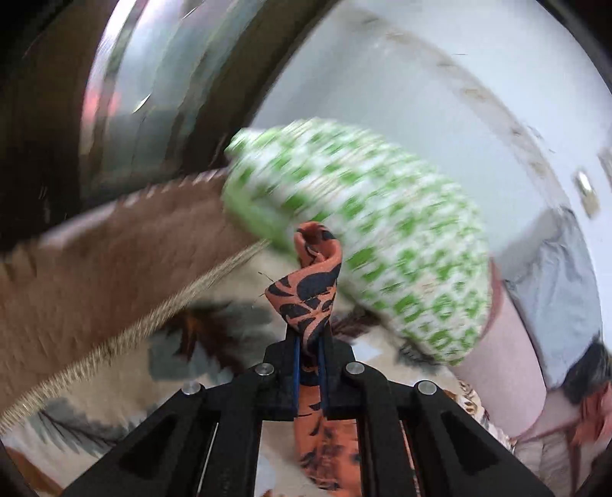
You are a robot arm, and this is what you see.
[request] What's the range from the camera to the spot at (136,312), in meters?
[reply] 0.159
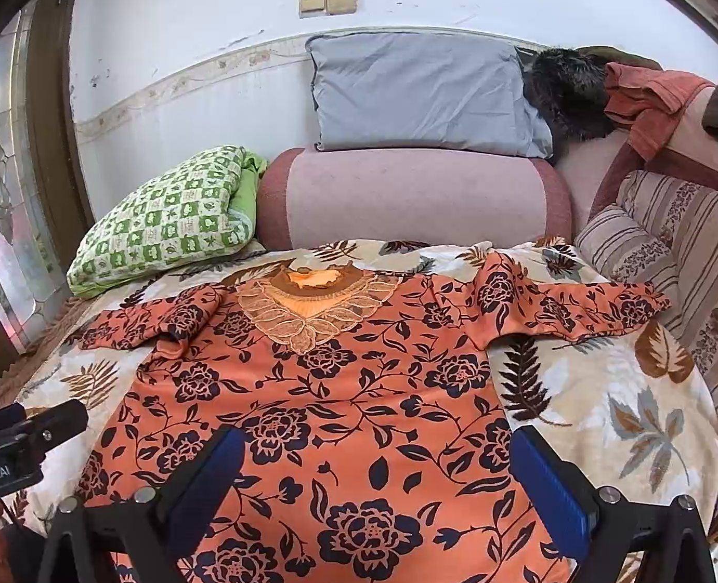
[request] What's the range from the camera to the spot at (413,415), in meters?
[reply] 0.297
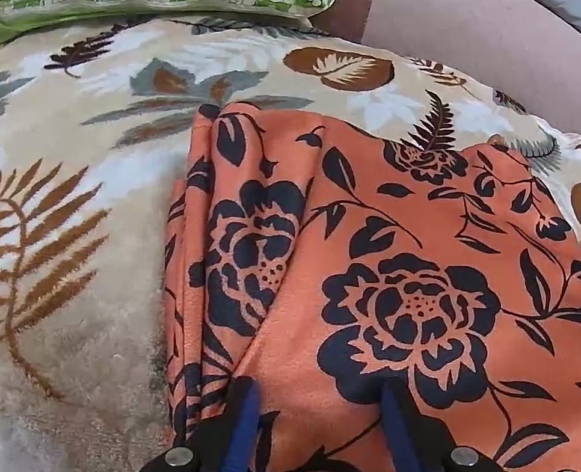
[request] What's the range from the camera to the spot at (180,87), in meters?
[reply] 0.286
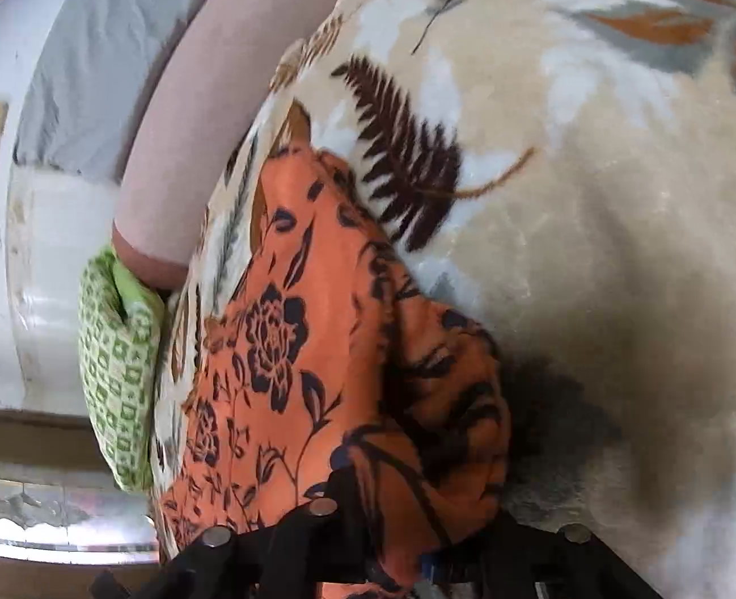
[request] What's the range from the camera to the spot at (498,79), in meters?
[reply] 0.131
